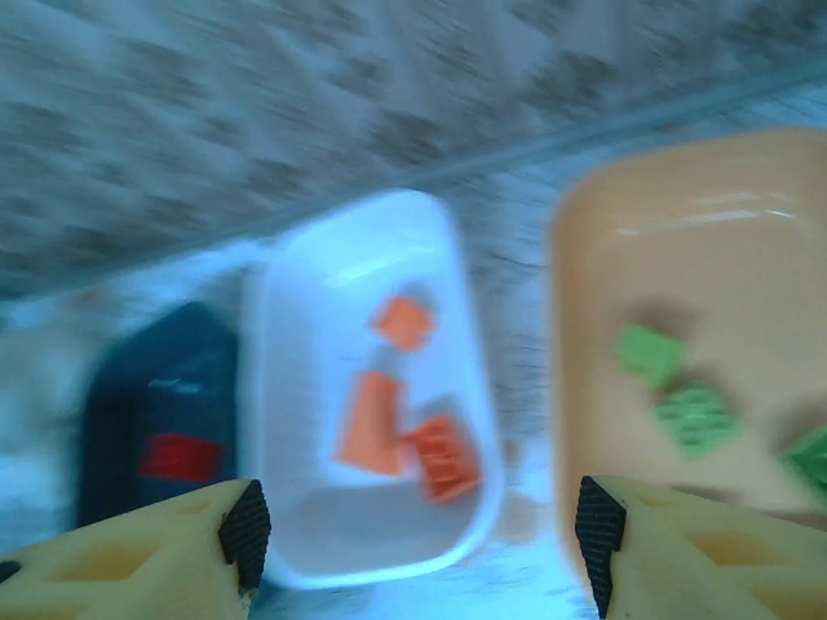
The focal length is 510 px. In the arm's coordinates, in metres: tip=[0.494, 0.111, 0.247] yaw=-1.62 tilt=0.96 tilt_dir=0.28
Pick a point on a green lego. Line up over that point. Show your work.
Green lego: pixel (693, 413)
Where the gripper would land: (590, 531)
Gap right in the picture ≈ 0.064 m
Gap up in the picture ≈ 0.055 m
Picture right, in the arm's axes = (cos(yaw), sin(yaw)) = (cos(-1.62), sin(-1.62)) = (-0.049, -0.999)
Picture up, in the arm's axes = (-sin(yaw), cos(yaw)) = (0.999, -0.049)
Move = gap right · picture right + gap up · picture up = 0.064 · (-0.049, -0.999) + 0.055 · (0.999, -0.049) = (0.052, -0.067) m
Goal = tip + move = (0.494, 0.111) + (0.052, -0.067) = (0.546, 0.044) m
Distance to move = √(0.052² + (-0.067)²) = 0.085 m
Lined up to begin with (within 0.02 m)? 0.085 ≥ 0.02, so no
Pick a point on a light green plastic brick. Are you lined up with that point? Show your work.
Light green plastic brick: pixel (805, 459)
Where the gripper would land: (590, 531)
Gap right in the picture ≈ 0.109 m
Gap up in the picture ≈ 0.029 m
Picture right, in the arm's axes = (cos(yaw), sin(yaw)) = (cos(-1.62), sin(-1.62)) = (-0.049, -0.999)
Picture up, in the arm's axes = (-sin(yaw), cos(yaw)) = (0.999, -0.049)
Move = gap right · picture right + gap up · picture up = 0.109 · (-0.049, -0.999) + 0.029 · (0.999, -0.049) = (0.024, -0.110) m
Goal = tip + move = (0.494, 0.111) + (0.024, -0.110) = (0.518, 0.001) m
Distance to move = √(0.024² + (-0.110)²) = 0.113 m
Lined up (within 0.02 m)? 0.113 ≥ 0.02, so no
